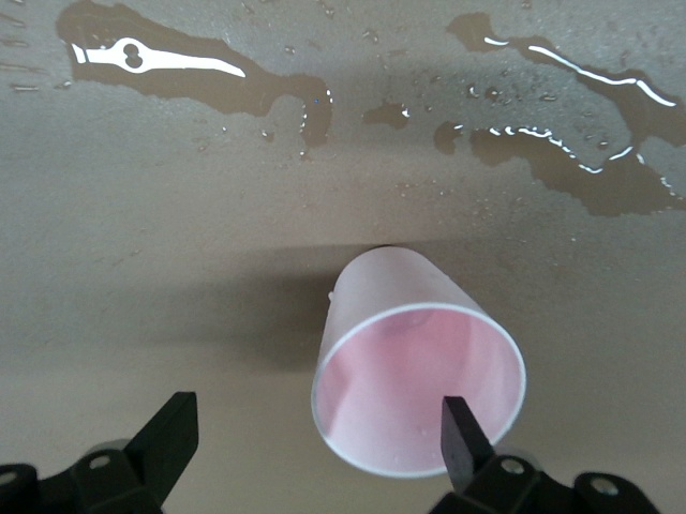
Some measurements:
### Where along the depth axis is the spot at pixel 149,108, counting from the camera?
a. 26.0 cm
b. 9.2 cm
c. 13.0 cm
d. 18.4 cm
d. 18.4 cm

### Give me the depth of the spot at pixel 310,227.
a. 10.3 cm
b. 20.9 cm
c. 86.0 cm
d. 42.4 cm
b. 20.9 cm

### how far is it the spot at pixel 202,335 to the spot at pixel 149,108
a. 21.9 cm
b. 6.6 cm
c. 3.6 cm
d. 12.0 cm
d. 12.0 cm

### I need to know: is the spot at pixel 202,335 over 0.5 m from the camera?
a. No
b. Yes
a. No

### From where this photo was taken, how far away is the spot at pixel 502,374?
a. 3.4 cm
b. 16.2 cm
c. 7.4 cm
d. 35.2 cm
b. 16.2 cm

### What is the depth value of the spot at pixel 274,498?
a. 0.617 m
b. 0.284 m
b. 0.284 m

